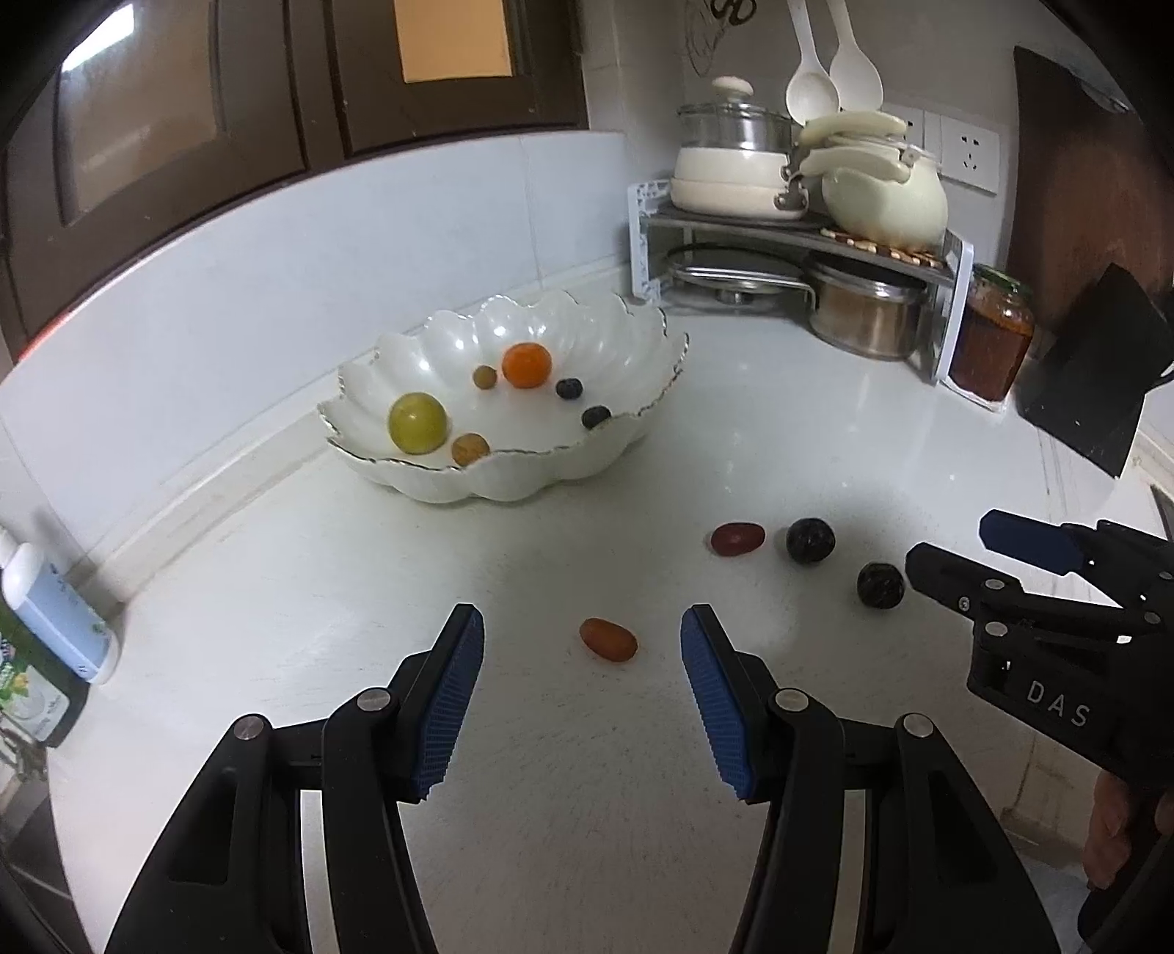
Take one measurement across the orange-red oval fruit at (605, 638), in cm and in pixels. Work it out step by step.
Actual span ≈ 3.0 cm
Edge pixels: (580, 626), (635, 654)
Span in the image = √((635 − 580)² + (654 − 626)²) = 62 px
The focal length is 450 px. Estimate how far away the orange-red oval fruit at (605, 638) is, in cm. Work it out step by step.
Depth = focal length × actual span ÷ span in the image = 450 × 3.0 ÷ 62 = 21.8 cm
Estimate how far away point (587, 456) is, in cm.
25.4
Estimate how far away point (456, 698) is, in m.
0.087
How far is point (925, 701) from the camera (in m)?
0.162
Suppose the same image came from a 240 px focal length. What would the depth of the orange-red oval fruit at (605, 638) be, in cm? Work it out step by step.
Depth = focal length × actual span ÷ span in the image = 240 × 3.0 ÷ 62 = 11.6 cm
